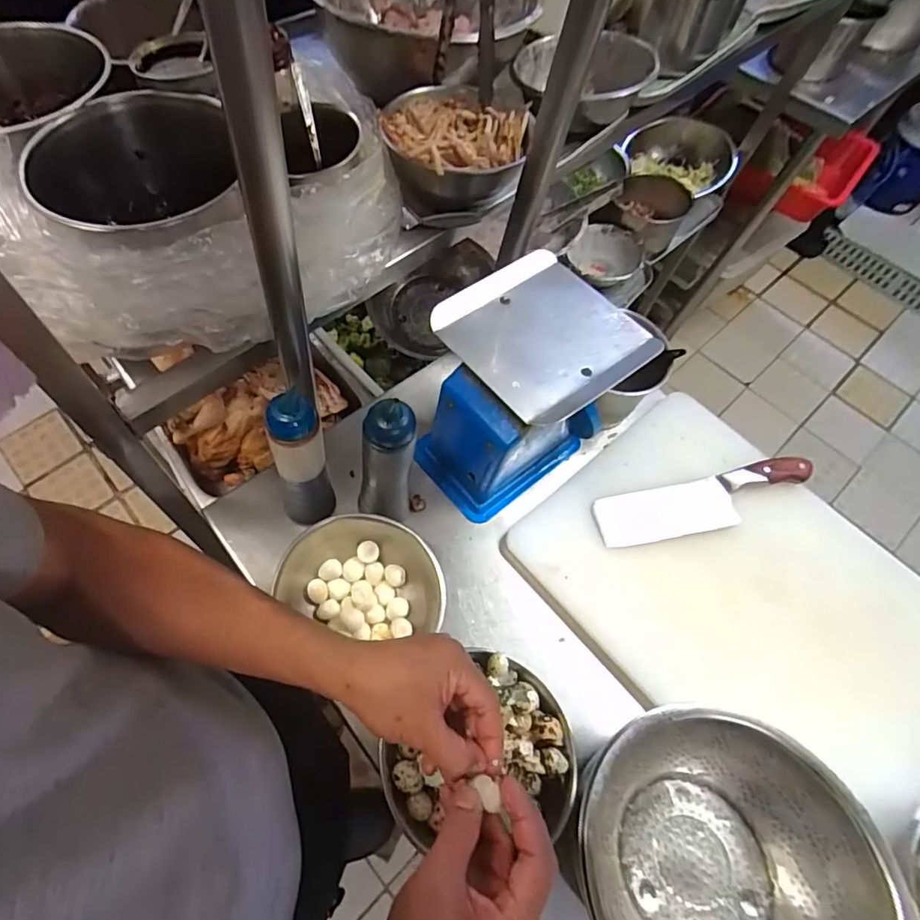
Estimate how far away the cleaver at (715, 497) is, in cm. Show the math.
Opposite edges: (595, 522), (813, 471)
Physical span ≈ 27.1 cm
Span in the image = √((813 − 595)² + (522 − 471)²) = 224 px
Focal length ≈ 520 px
Depth = focal length × physical span ÷ span in the image = 520 × 27.1 ÷ 224 = 62.9 cm
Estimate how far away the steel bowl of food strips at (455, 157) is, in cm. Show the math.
Opposite edges: (379, 126), (531, 126)
Physical span ≈ 16.8 cm
Span in the image = 531 − 379 = 152 px
Depth = focal length × physical span ÷ span in the image = 520 × 16.8 ÷ 152 = 57.5 cm
